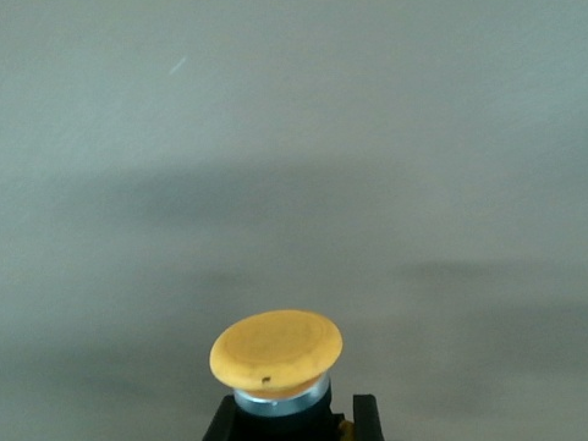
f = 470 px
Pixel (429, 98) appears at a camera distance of 216 mm.
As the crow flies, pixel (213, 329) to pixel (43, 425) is 136 mm.
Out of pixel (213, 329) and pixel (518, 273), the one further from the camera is pixel (213, 329).
